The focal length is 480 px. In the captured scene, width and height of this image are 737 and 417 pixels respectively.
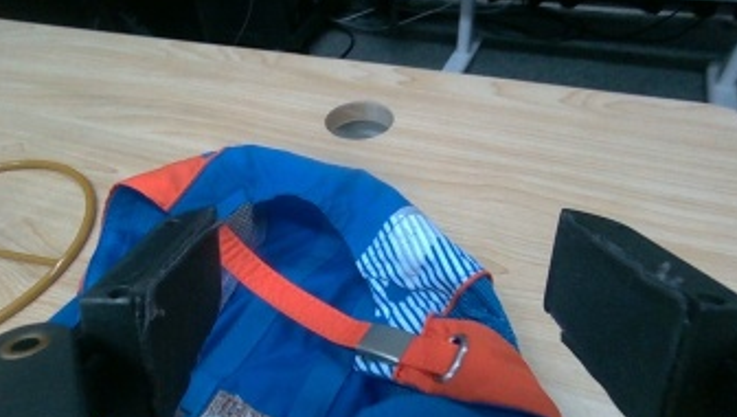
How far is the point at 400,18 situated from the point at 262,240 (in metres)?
1.82

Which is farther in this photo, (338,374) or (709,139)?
(709,139)

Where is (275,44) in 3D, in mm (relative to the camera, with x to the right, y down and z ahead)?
(-314, -546, 1583)

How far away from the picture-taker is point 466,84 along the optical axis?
377 millimetres

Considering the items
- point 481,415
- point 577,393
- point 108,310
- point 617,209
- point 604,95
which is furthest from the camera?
point 604,95

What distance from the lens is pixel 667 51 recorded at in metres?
1.62

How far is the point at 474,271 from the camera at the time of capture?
0.19 metres

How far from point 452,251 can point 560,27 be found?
1842 millimetres

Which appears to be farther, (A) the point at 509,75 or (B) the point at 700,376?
(A) the point at 509,75

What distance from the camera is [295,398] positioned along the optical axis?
0.19 metres

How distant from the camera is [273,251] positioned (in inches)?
9.81

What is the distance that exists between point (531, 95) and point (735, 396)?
319 millimetres

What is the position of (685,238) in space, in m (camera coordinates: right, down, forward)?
(0.162, 0.015, 0.254)

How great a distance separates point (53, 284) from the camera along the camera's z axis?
24.5cm

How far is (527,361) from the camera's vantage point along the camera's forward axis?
20.8 centimetres

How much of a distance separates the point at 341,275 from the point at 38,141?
0.28m

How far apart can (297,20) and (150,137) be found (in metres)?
1.48

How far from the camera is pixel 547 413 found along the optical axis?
0.495ft

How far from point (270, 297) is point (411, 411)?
86mm

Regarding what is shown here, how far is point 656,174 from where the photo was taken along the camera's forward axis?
291 mm

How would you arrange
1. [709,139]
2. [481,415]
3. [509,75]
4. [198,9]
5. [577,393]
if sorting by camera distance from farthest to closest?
[509,75] → [198,9] → [709,139] → [577,393] → [481,415]

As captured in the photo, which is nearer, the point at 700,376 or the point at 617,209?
the point at 700,376

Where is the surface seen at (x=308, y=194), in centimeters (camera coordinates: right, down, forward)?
(-2.8, -0.6, 21.7)
